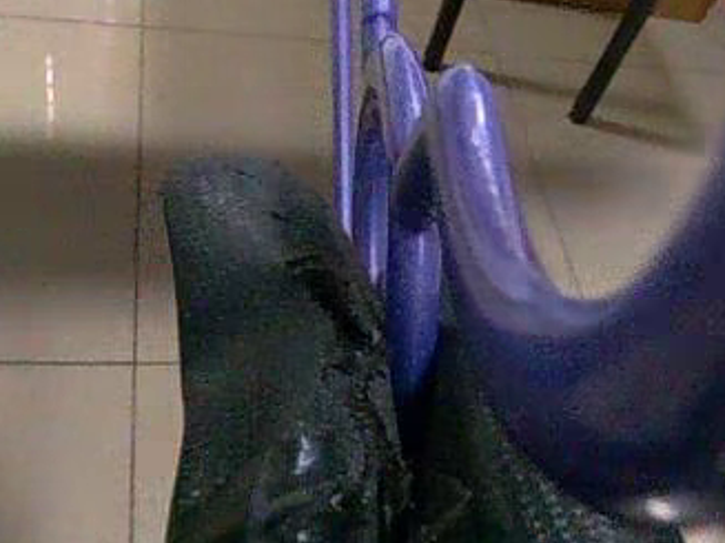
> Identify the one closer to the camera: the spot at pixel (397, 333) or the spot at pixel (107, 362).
Comparing the spot at pixel (397, 333) and the spot at pixel (107, 362), the smaller distance from the camera belongs to the spot at pixel (397, 333).
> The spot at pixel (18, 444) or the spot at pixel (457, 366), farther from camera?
Comparing how far the spot at pixel (18, 444) and the spot at pixel (457, 366) are from the camera, the farther is the spot at pixel (18, 444).
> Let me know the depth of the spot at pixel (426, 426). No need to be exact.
The camera is separated from the spot at pixel (426, 426) by 7 cm.
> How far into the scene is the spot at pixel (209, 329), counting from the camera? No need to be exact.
The depth of the spot at pixel (209, 329) is 7 cm.
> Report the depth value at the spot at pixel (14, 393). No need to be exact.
The spot at pixel (14, 393) lies at roughly 91 cm from the camera.
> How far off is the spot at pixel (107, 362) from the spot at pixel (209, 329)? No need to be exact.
The estimated distance from the spot at pixel (107, 362) to the spot at pixel (209, 329) is 92 cm.
